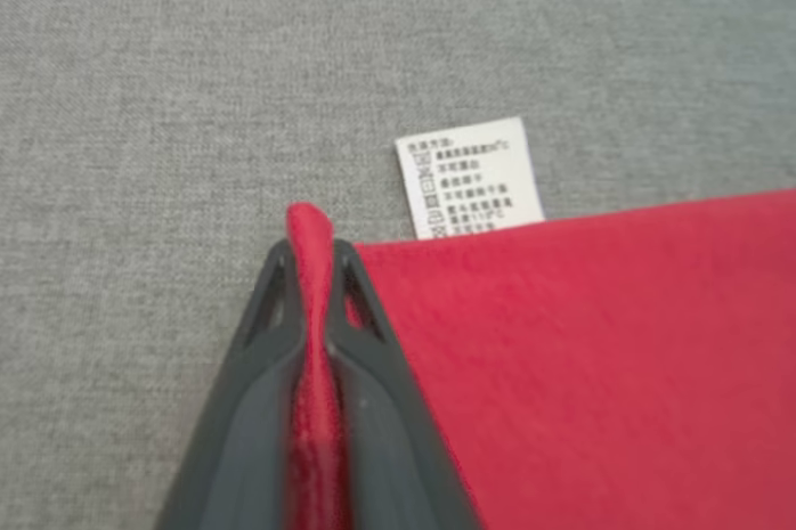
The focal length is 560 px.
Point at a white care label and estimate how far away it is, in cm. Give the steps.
Pixel: (469, 181)
Opposite edges: (404, 191), (531, 167)
Span in the image = √((531 − 404)² + (191 − 167)²) = 129 px
True span ≈ 2.7 cm
Depth = focal length × true span / span in the image = 560 × 2.7 / 129 = 11.7 cm
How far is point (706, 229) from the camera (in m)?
0.111
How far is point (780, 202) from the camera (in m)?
0.113
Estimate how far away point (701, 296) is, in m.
0.104
